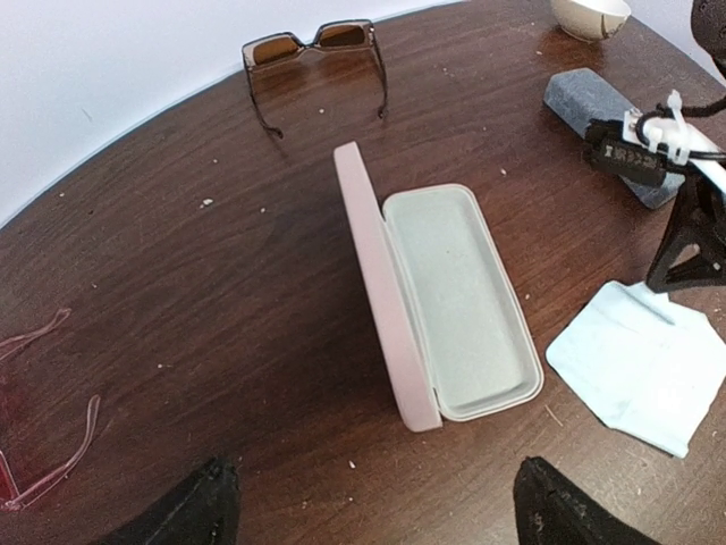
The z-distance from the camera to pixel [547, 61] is 0.372 m.
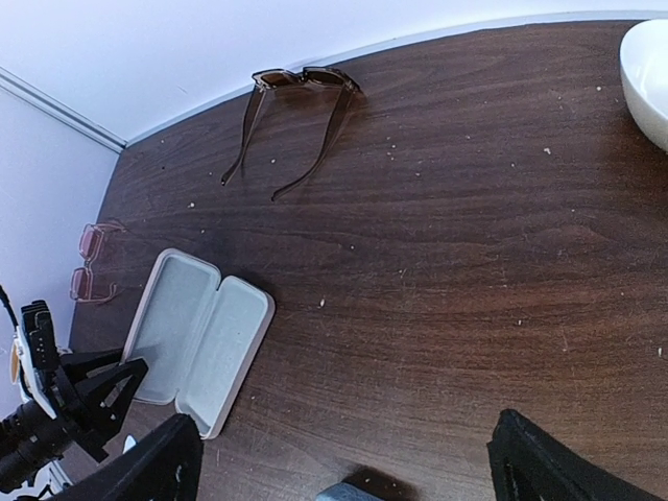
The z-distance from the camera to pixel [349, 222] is 0.311 m.
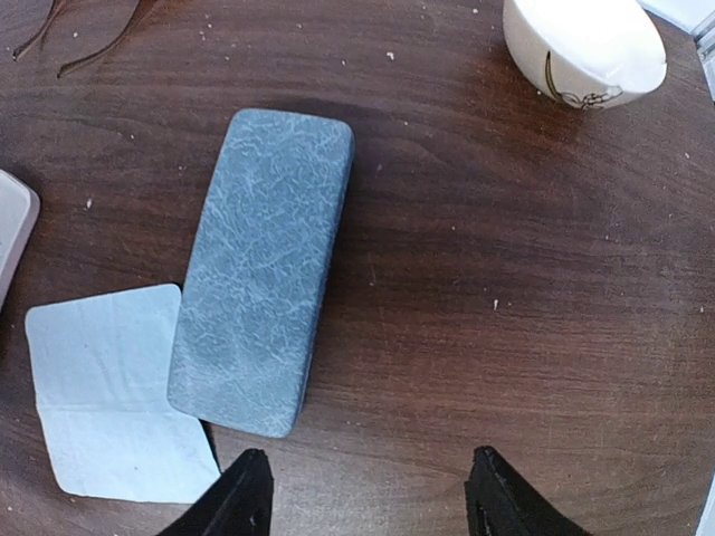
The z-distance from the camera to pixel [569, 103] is 0.199 m.
